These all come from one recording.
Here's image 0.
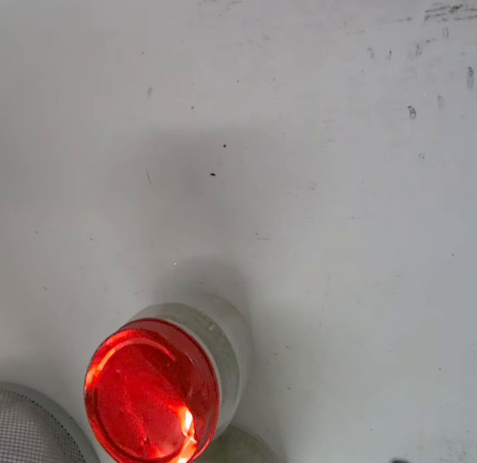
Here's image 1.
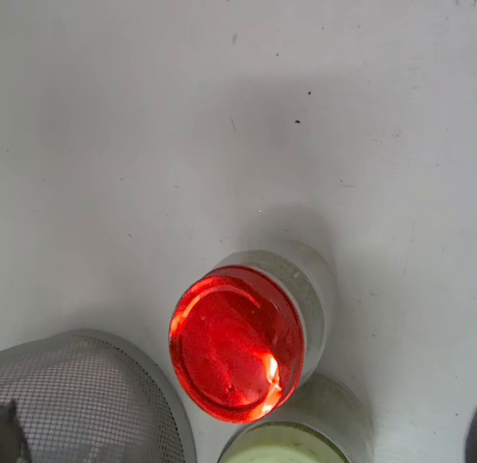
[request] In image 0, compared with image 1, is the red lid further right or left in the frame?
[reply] Left
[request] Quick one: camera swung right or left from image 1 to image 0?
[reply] Right
